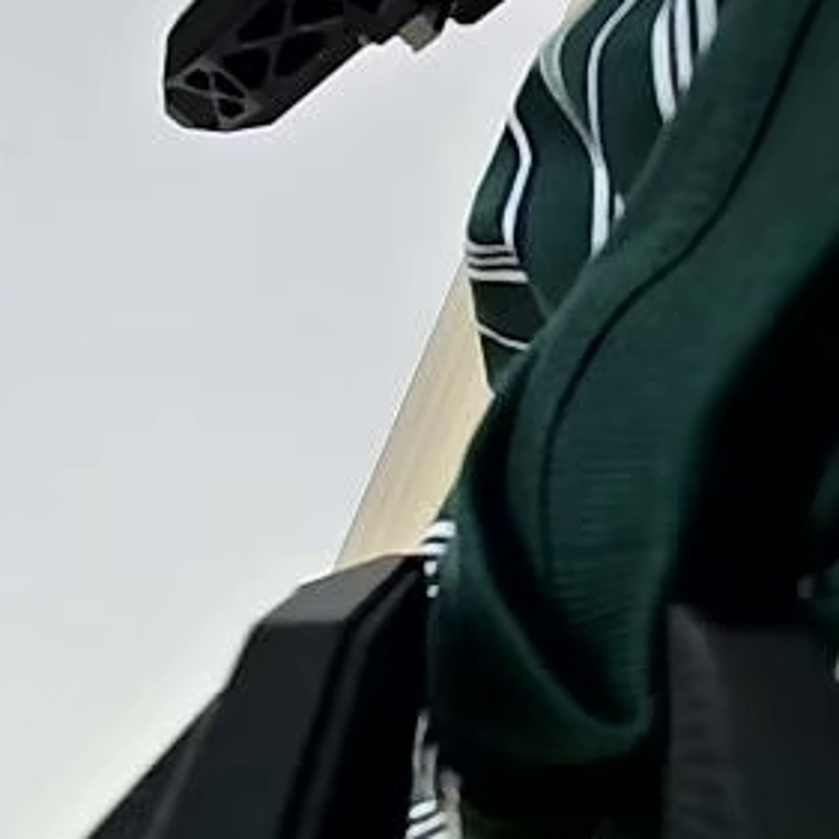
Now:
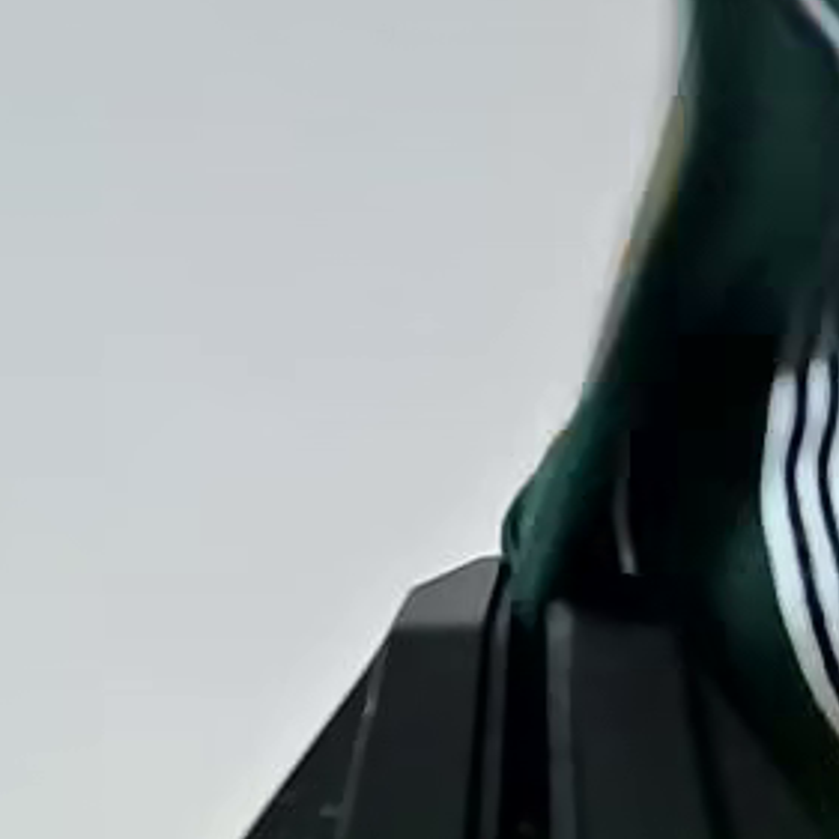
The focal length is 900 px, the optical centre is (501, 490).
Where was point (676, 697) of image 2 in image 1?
on the gripper
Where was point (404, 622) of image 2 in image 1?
on the gripper
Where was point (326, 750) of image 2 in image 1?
on the gripper
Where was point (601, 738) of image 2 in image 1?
on the gripper
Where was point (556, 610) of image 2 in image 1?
on the gripper
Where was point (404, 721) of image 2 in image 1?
on the gripper
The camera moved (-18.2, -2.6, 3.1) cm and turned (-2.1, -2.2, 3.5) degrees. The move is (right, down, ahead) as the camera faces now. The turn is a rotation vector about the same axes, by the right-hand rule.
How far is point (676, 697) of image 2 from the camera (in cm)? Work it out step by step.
Match in image 1: it moves with the camera, so can't triangulate
Depth ≈ 6.6 cm
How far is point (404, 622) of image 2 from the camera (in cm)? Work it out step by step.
Match in image 1: it moves with the camera, so can't triangulate
Depth ≈ 7.6 cm
